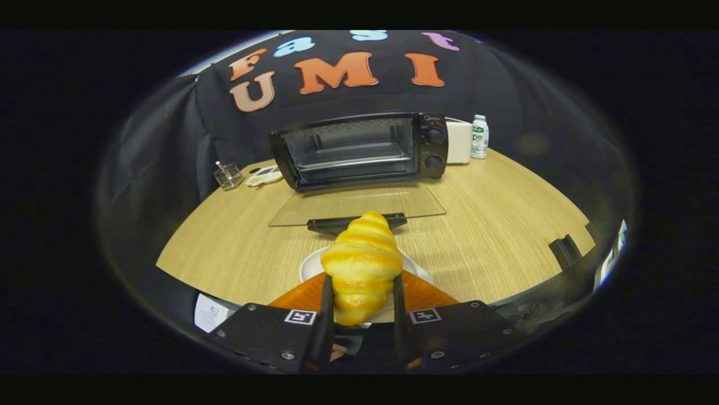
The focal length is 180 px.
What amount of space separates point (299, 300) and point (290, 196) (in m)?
0.402

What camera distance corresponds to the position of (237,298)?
201 mm

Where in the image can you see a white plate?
[310,264]

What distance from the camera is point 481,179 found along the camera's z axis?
404 mm

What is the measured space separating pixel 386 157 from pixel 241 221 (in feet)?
1.274

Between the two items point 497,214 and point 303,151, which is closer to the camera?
point 497,214

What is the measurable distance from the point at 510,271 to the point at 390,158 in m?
0.342

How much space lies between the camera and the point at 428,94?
2.188 ft

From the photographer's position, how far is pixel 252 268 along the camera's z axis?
0.842 ft

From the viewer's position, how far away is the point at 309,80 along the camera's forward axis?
0.627 meters

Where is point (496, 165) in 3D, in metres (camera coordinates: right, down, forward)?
(0.447, -0.170, 0.478)

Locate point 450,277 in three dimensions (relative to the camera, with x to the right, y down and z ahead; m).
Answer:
(0.114, 0.100, 0.205)

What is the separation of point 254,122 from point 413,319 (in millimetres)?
1120

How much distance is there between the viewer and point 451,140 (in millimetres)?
417

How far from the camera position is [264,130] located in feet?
2.673

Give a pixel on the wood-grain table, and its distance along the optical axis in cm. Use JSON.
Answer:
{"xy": [494, 225], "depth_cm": 26.4}

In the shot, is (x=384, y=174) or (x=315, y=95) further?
(x=315, y=95)

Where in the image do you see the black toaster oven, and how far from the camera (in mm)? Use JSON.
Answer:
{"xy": [359, 149], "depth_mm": 497}

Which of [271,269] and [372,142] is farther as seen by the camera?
[372,142]

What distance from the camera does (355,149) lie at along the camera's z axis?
1.629 feet

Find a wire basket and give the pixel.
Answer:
(227, 175)
